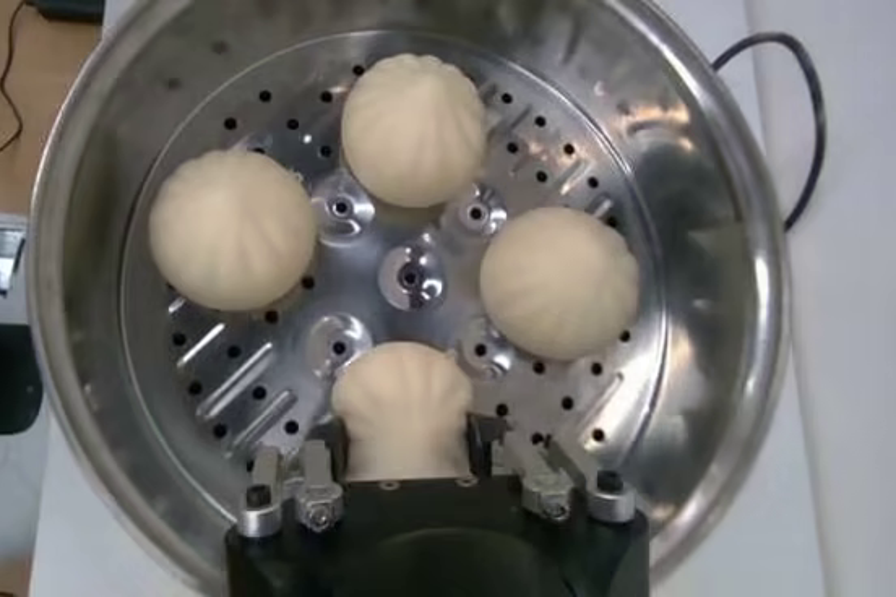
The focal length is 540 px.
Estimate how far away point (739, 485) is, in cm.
19.8
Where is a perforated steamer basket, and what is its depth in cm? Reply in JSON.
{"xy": [187, 385], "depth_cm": 25.1}
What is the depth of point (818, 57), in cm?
44.4
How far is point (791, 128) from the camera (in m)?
0.466
